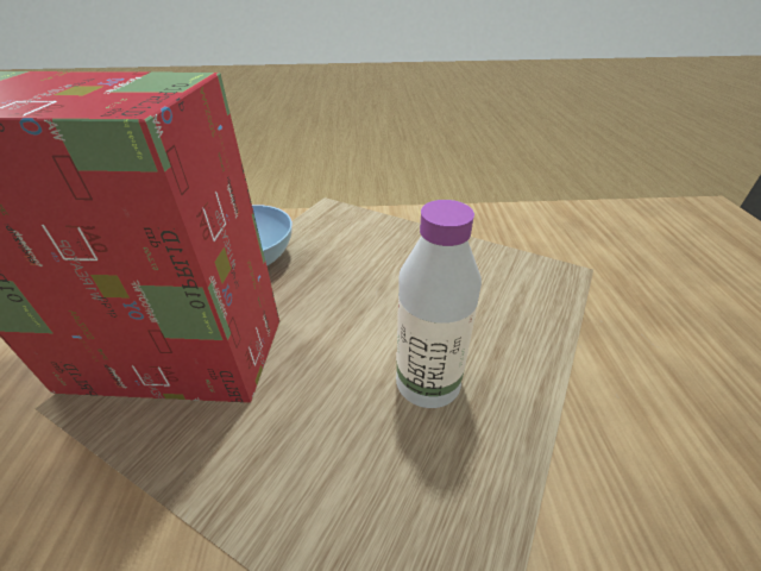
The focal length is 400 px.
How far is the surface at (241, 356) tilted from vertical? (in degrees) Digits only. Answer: 0
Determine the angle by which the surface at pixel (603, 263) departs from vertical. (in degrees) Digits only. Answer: 90
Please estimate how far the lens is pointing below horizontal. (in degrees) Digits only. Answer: 40
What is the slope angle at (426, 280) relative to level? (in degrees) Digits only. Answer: 66
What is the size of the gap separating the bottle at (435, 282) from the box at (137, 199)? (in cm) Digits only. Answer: 11
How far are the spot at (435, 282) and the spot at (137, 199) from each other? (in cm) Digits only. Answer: 16
